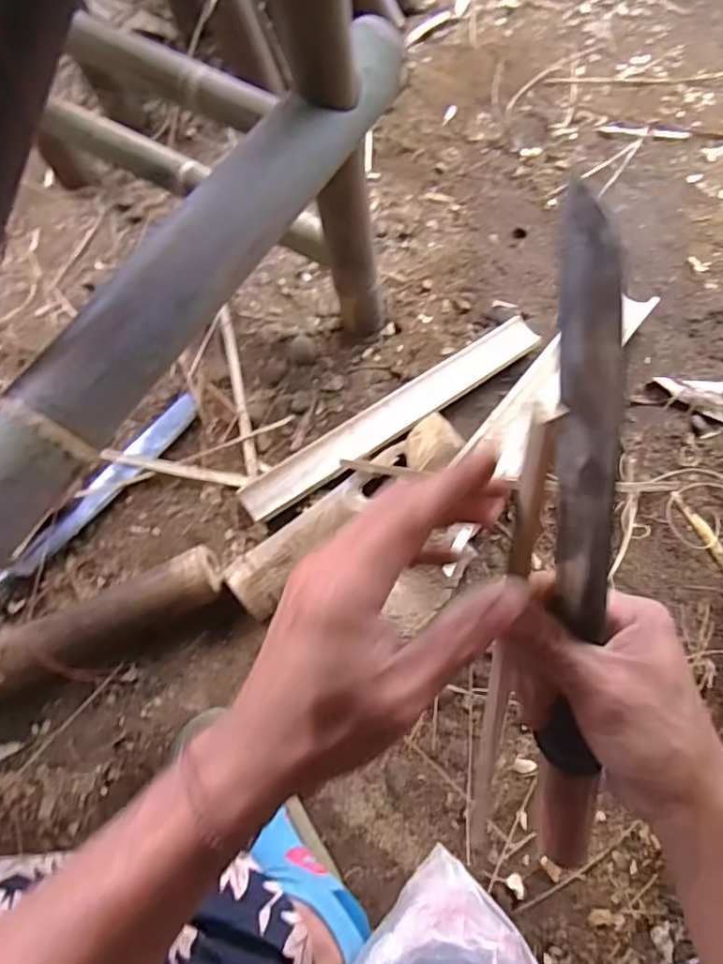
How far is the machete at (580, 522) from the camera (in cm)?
28.3
